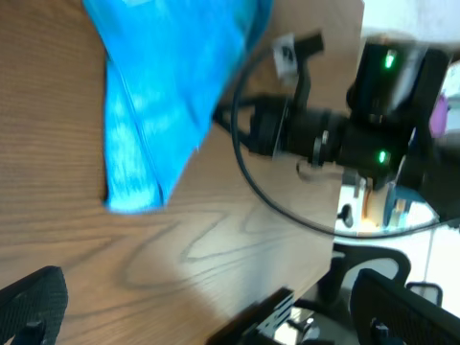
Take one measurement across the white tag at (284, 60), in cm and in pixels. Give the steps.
Physical size: about 4.2 cm
Edge pixels: (282, 36), (287, 77)
Size in the image = sqrt((287 - 282)^2 + (77 - 36)^2) = 41 px
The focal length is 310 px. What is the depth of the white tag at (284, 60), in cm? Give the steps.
Distance = focal length * physical size / size in the image = 310 * 4.2 / 41 = 31.8 cm
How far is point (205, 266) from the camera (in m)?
0.431
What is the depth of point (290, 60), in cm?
32.4
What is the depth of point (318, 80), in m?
0.675
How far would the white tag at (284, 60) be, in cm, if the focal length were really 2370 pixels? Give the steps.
Distance = focal length * physical size / size in the image = 2370 * 4.2 / 41 = 242.8 cm
